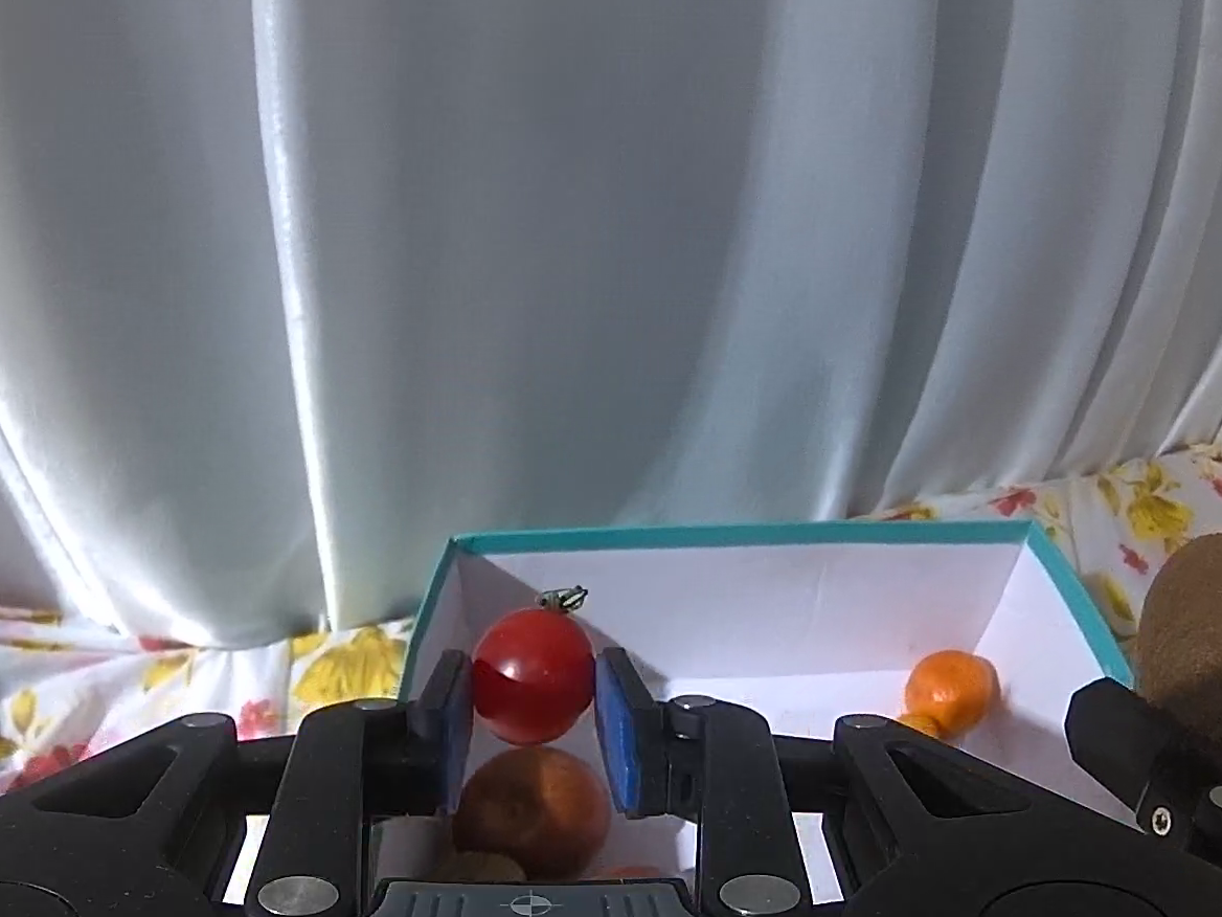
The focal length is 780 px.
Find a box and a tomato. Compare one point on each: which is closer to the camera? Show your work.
Box: at (736, 535), depth ≈ 34.3 cm
Tomato: at (532, 674), depth ≈ 13.0 cm
Comparison: 13.0 < 34.3
Closer: tomato
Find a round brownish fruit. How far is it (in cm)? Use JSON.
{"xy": [532, 810], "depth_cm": 29.8}
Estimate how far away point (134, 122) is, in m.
0.26
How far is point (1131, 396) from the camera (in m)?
0.45
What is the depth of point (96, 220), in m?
0.28
